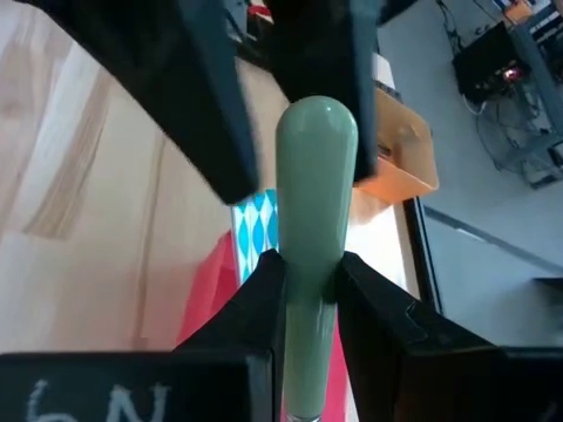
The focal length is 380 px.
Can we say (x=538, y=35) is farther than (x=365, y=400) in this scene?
Yes

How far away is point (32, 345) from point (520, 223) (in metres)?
3.14

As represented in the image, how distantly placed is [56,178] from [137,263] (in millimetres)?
91

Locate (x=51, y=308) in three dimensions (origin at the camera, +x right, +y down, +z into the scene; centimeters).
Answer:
(-15.9, 6.8, 26.2)

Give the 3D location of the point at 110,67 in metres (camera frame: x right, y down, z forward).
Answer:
(-0.041, -0.035, 0.092)

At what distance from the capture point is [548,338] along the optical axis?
233.5 centimetres

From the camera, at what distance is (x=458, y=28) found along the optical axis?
3679mm

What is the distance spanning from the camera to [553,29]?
3111 millimetres

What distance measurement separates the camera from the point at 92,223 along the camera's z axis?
0.30 m

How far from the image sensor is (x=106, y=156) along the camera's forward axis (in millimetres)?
329

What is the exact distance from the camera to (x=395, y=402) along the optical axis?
2.53 inches

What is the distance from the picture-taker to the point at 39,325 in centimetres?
25.4

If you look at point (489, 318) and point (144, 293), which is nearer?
point (144, 293)

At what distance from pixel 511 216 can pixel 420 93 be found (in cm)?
110.4

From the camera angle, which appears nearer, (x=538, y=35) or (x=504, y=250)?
(x=504, y=250)

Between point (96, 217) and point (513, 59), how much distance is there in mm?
3382

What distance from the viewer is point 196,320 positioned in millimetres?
277

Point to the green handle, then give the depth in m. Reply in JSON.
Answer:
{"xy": [316, 199], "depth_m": 0.092}
